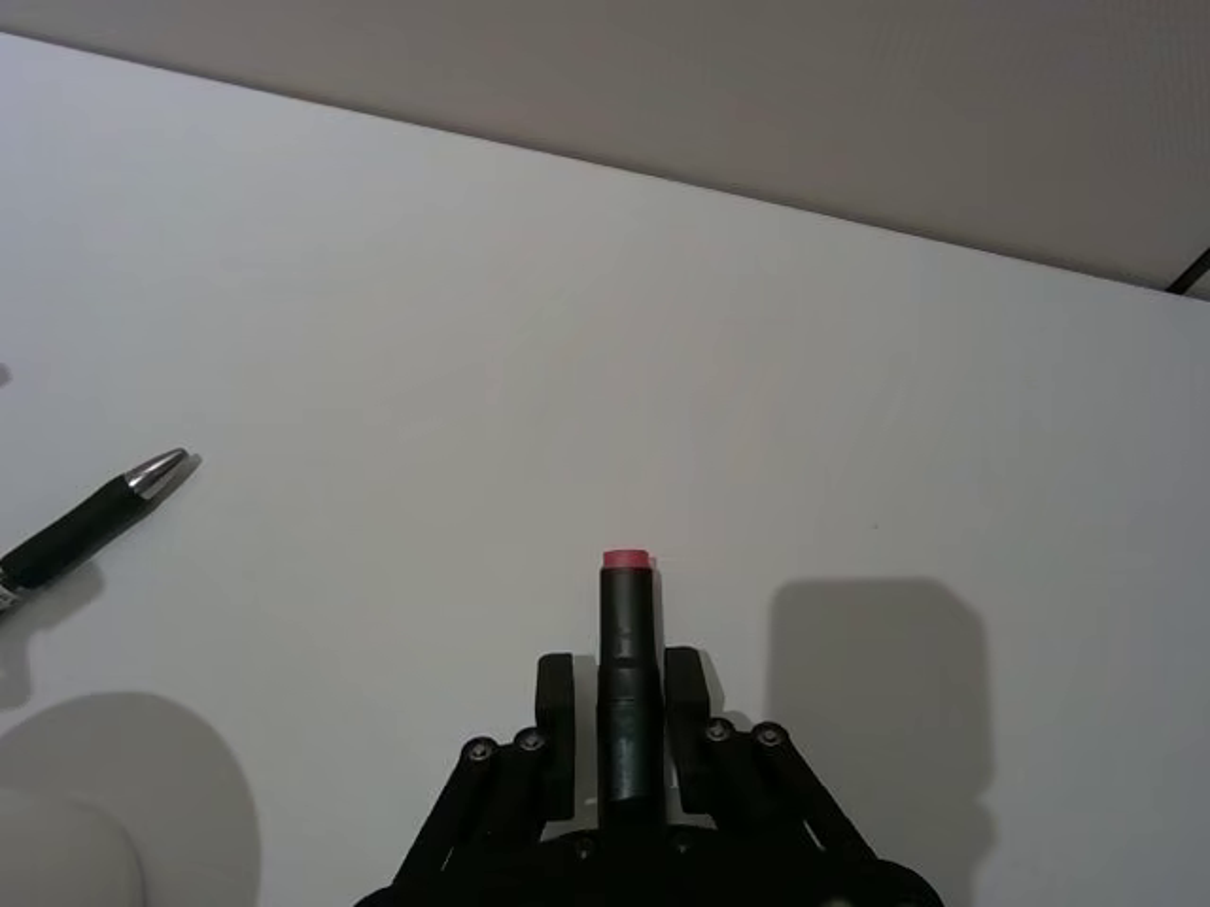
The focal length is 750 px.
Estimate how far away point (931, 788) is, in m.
0.186
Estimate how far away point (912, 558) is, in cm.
20.6
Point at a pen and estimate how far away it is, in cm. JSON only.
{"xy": [127, 496], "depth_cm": 21.4}
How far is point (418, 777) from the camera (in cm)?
18.7
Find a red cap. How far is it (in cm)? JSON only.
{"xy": [632, 558], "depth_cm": 18.2}
